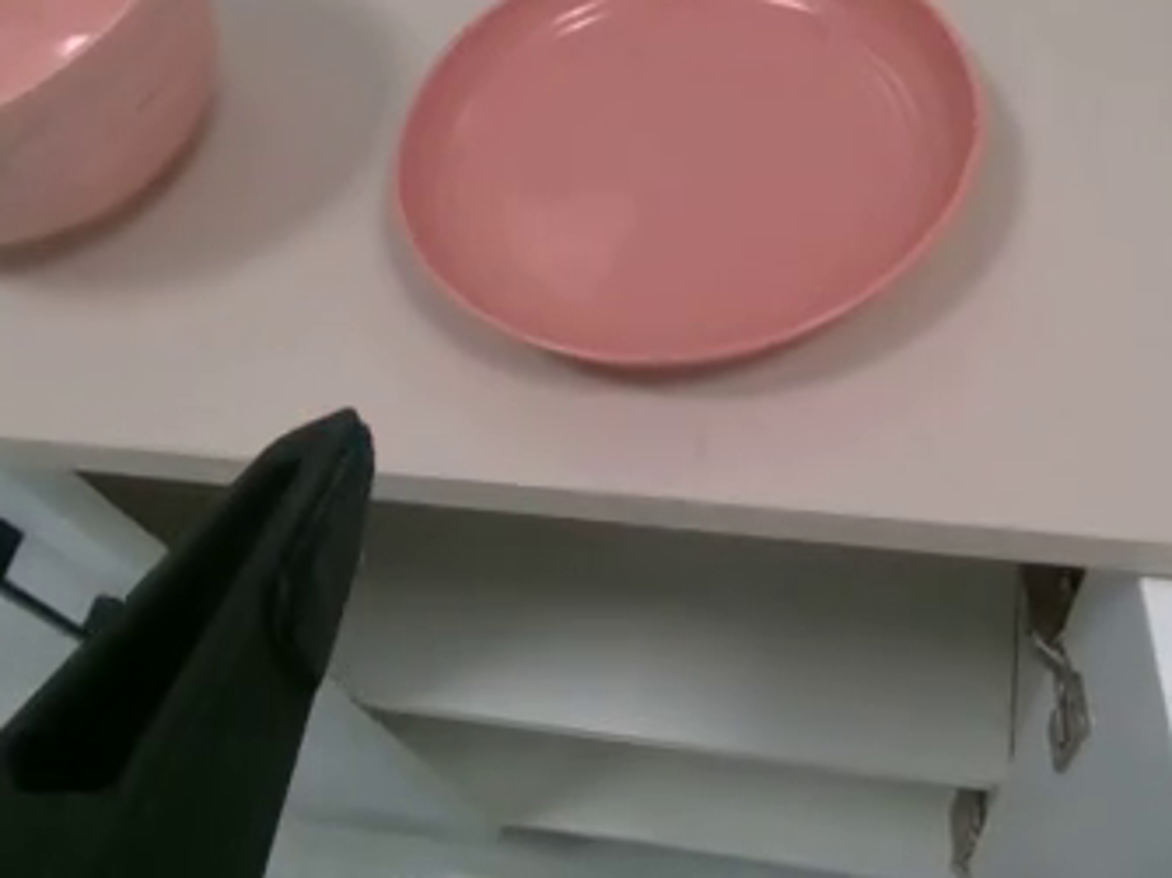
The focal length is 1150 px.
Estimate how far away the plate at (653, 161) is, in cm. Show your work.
Physical size ≈ 16.9 cm
Edges: (413, 242), (964, 58)
Apparent size = √((964 − 413)² + (242 − 58)²) = 581 px
Depth = focal length × physical size ÷ apparent size = 1150 × 16.9 ÷ 581 = 33.5 cm
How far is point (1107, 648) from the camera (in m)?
0.327
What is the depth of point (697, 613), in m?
0.663
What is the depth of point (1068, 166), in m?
0.335
